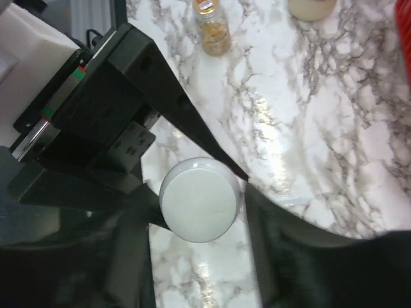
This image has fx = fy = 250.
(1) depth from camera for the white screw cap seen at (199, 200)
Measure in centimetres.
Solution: 12.9 cm.
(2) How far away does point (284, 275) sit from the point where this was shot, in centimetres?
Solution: 7.0 cm.
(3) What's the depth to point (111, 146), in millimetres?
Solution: 163 mm.
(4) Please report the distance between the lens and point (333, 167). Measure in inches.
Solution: 14.2 in.
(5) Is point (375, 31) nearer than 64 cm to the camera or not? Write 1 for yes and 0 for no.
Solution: 1
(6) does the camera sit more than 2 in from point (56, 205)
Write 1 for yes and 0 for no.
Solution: 1
